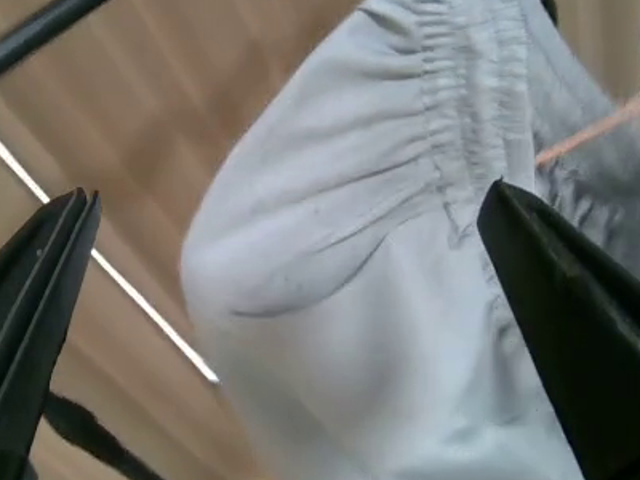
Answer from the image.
[request] Where along the depth axis is point (240, 26), counting from the camera? In cm, please.
[reply] About 66.9 centimetres
[request] How far away from the viewer does point (80, 335) sit? In cm, please.
[reply] About 68.1 centimetres
[request] Are the camera and point (71, 48) separated by more than 100 centimetres? Yes or no?
[reply] No
[request] Which is nearer to us in this shot, point (636, 77) or point (77, 426)?
[reply] Point (77, 426)
[request] Estimate depth: point (314, 18). In cm, please.
[reply] About 73.6 centimetres
